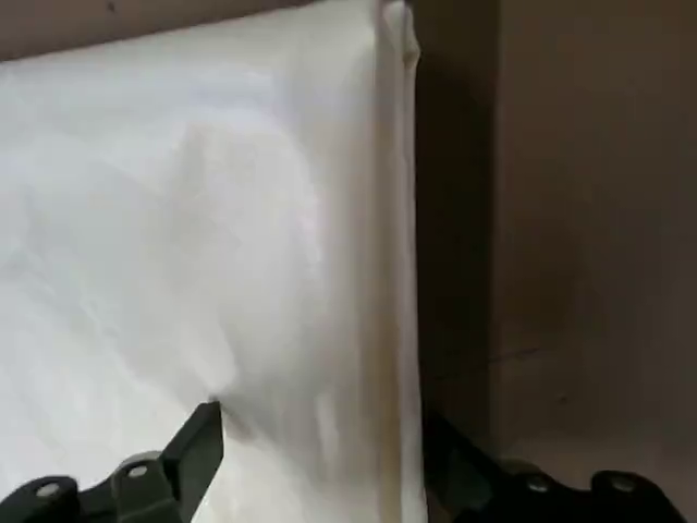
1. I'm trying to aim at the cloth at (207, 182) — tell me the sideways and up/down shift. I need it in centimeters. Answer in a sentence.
Jog 2.7 centimetres to the left and 8.0 centimetres up.
